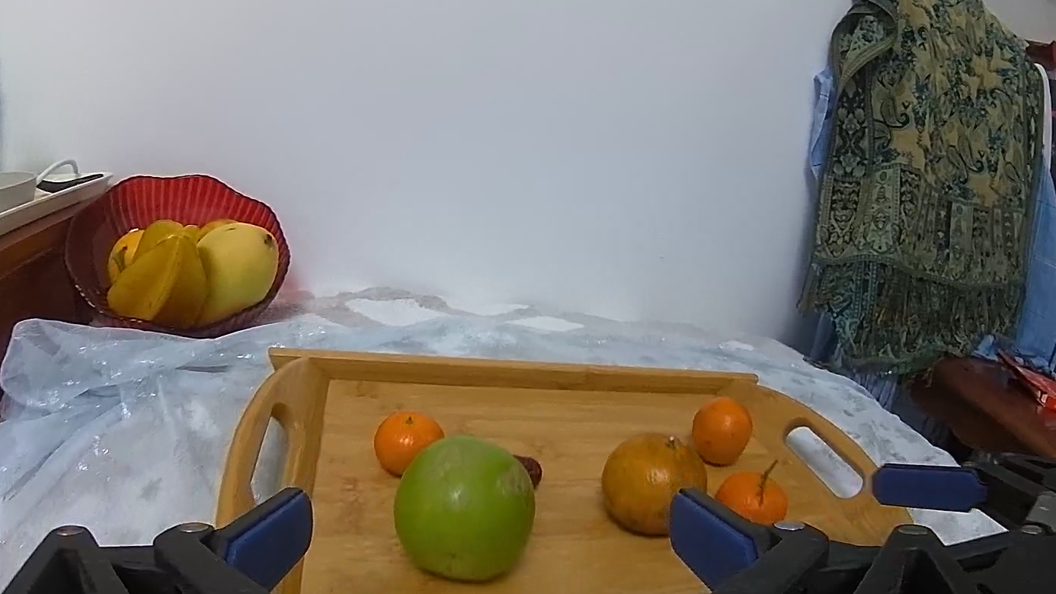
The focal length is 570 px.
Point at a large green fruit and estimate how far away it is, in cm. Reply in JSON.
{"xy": [465, 518], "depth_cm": 20.8}
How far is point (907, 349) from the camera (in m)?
0.67
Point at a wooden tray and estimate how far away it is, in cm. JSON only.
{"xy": [574, 377], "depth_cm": 41.2}
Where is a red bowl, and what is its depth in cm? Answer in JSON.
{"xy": [182, 202], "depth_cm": 51.7}
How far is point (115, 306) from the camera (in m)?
0.39
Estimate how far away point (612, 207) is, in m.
0.69
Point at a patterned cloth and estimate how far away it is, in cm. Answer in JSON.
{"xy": [932, 164], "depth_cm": 61.7}
